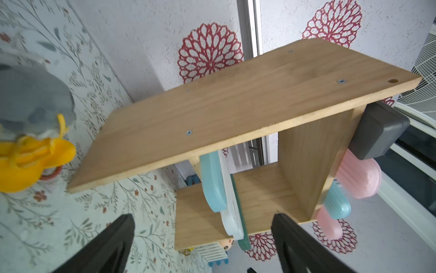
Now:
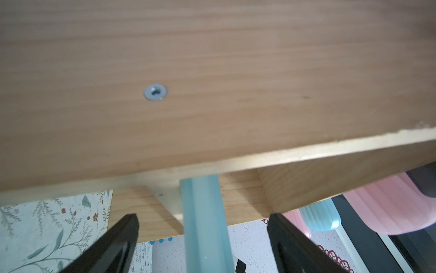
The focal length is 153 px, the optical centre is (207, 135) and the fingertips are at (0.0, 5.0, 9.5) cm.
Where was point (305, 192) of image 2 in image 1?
[315, 186]
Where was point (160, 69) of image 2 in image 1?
[190, 127]
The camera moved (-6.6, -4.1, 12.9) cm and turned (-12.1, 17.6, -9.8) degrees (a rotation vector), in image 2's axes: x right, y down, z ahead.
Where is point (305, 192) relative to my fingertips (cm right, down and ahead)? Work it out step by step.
Same point in image 1: (315, 186)
Lens distortion: small
With the camera's turn undone = (315, 186) rotated by (12.1, -17.6, 9.8) degrees = (247, 158)
Disparity in x = 247 - 305 = -58 px
Pixels from centre = 247 - 207 = 40 px
Depth = (focal length × move right - pixels from centre × move ahead) / disparity = (153 × (-6.6) - 40 × 12.9) / (-58) = (-1009.8 - 516) / (-58) = -1525.8 / (-58) = 26.3 cm
Right of the camera ≈ 17.0 cm
Down from the camera ≈ 9.3 cm
From the fingertips = (right, down, depth) - fingertips = (17.0, 9.3, 26.3) - (0.0, 5.0, 9.5) = (17.0, 4.3, 16.8) cm
Between the fingers? no
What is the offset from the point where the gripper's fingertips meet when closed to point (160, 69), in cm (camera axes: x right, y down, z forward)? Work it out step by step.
Same point in image 1: (190, 127)
Lens distortion: small, but non-square pixels can throw off triangulation
Estimated depth ≈ 7.6 cm
Right of the camera ≈ -2.3 cm
Down from the camera ≈ -3.0 cm
From the fingertips = (right, down, depth) - fingertips = (-2.3, -3.0, 7.6) - (0.0, 5.0, 9.5) = (-2.3, -8.0, -1.9) cm
Between the fingers? no
